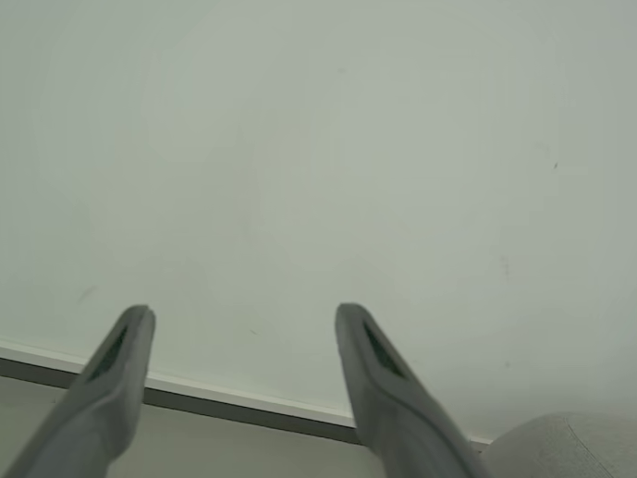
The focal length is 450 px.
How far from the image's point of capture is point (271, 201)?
0.66 meters

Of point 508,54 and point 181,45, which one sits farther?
point 508,54

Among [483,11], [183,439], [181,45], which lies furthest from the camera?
[183,439]

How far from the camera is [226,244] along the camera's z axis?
66.8 cm

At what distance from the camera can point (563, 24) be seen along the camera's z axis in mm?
660

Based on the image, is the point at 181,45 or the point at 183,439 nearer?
the point at 181,45

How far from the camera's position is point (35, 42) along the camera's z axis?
1.664ft

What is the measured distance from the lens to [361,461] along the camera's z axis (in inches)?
33.73

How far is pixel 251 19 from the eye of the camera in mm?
563

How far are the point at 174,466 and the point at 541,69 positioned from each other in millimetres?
786

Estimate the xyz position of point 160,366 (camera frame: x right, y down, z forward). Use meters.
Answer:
(-0.271, 0.221, 0.730)

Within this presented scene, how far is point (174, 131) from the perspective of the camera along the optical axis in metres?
0.59

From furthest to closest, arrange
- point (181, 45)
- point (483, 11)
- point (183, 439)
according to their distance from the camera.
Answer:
point (183, 439), point (483, 11), point (181, 45)

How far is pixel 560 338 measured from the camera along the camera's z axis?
89.2cm

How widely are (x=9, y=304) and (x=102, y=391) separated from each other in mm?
705

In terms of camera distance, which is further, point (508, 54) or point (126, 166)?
point (508, 54)

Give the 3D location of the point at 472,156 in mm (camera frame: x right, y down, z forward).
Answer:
(217, -116, 706)

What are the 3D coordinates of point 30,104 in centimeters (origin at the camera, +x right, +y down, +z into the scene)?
(-36.5, -17.6, 52.9)

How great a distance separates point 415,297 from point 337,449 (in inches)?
13.40

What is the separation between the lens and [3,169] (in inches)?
21.57

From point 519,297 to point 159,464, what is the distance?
0.66 meters

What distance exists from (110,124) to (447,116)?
1.497ft

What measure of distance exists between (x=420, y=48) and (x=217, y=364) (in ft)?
1.85
